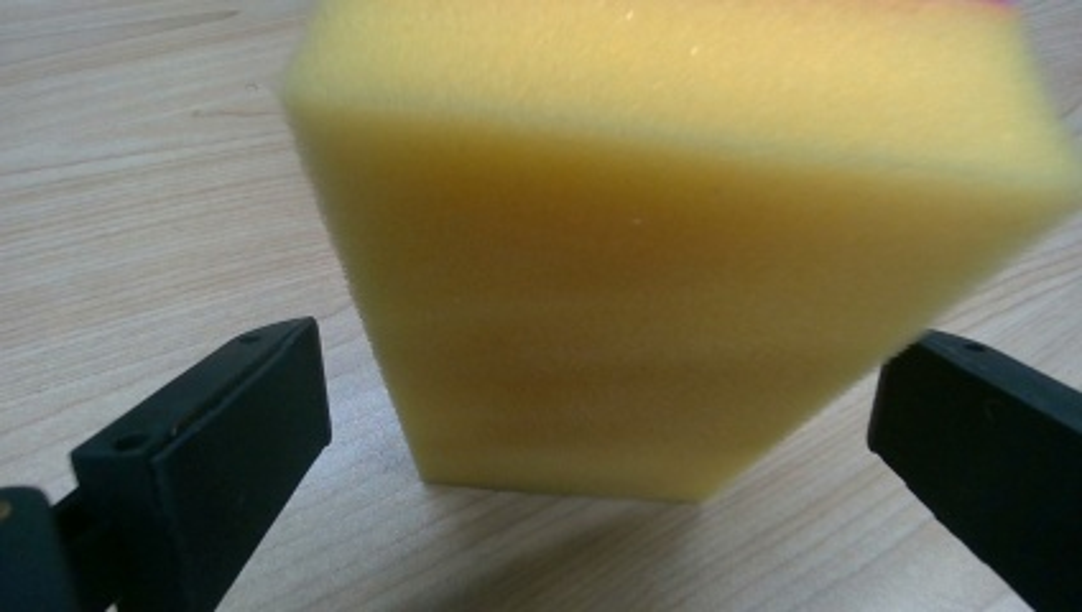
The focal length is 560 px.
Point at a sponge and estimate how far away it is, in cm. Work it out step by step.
Position in the image: (664, 243)
Endpoints: (338, 249), (1019, 249)
Size in pixels = 1019 - 338 = 681 px
True size ≈ 6.7 cm
Depth = focal length · true size / size in pixels = 560 · 6.7 / 681 = 5.5 cm
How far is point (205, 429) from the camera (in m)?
0.062
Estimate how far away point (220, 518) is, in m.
0.065
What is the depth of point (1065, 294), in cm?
18.3
